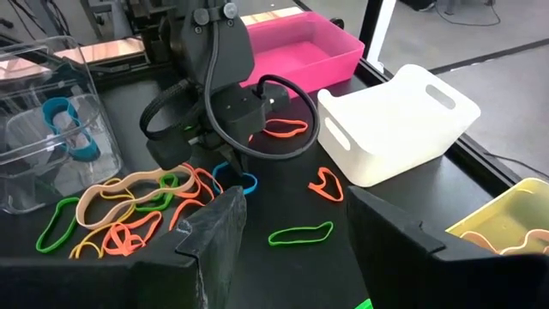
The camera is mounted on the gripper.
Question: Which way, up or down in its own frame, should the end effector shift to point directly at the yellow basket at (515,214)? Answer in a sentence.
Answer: In the gripper's own frame, the vertical direction toward the yellow basket at (515,214) is down.

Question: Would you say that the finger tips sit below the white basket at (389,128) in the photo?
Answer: Yes.

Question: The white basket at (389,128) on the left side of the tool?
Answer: no

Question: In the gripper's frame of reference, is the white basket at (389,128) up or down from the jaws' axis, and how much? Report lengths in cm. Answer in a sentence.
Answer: In gripper coordinates, the vertical correction needed to align with the white basket at (389,128) is 6.7 cm down.

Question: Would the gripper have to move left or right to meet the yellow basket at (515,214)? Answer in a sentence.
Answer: To reach the yellow basket at (515,214), the hand has to go right.

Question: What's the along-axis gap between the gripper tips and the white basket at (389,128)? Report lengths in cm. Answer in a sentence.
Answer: In the gripper's forward direction, the gap from the tips to the white basket at (389,128) measures 34.5 cm.

